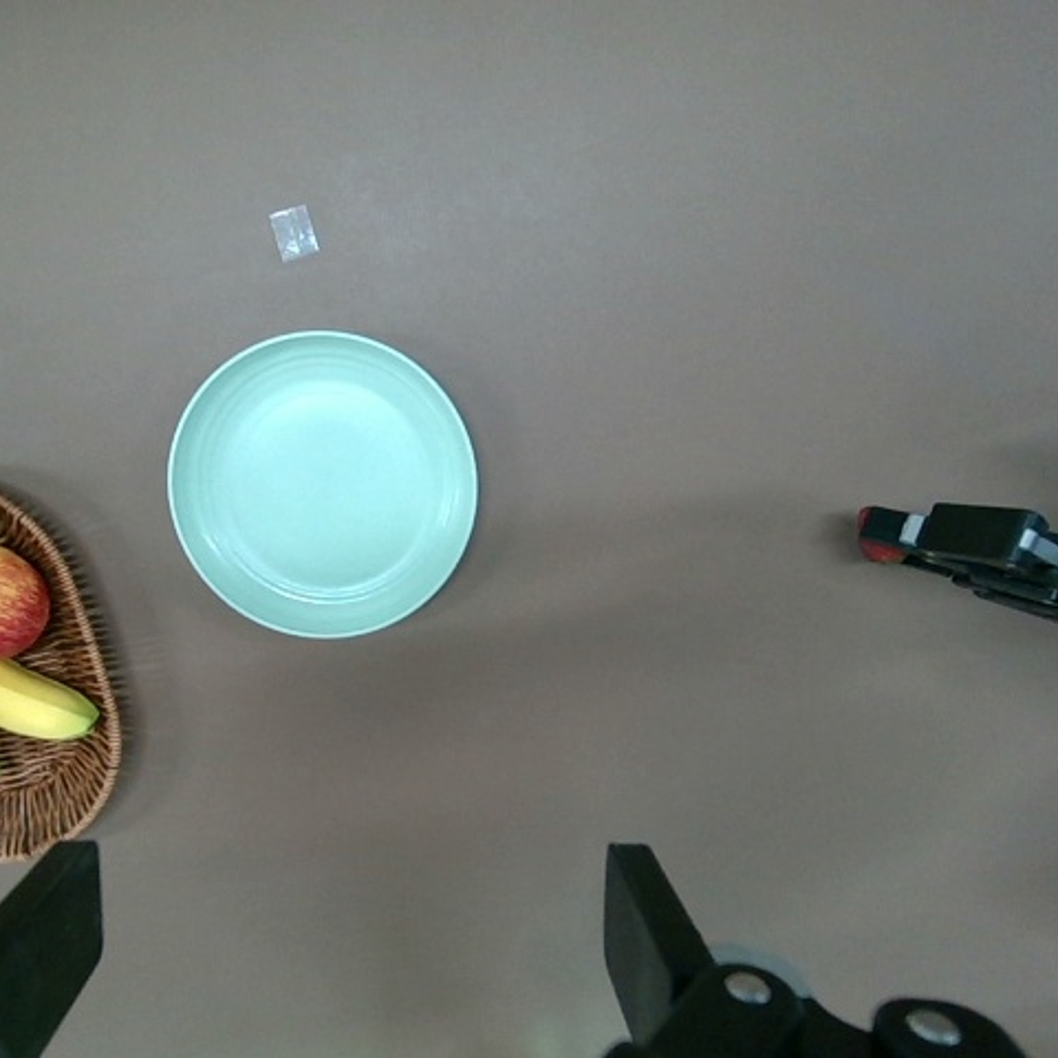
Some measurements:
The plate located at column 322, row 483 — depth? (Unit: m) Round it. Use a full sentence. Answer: Looking through the camera, the plate located at column 322, row 483 is about 0.56 m away.
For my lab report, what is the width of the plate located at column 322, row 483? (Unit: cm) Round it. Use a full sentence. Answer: The breadth of the plate located at column 322, row 483 is about 20 cm.
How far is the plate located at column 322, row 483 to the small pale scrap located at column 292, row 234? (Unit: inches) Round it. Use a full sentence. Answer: Measured point to point, the plate located at column 322, row 483 and the small pale scrap located at column 292, row 234 are 6 in apart.
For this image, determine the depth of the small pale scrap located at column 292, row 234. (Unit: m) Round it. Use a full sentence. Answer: The estimated depth of the small pale scrap located at column 292, row 234 from the camera is 0.54 m.
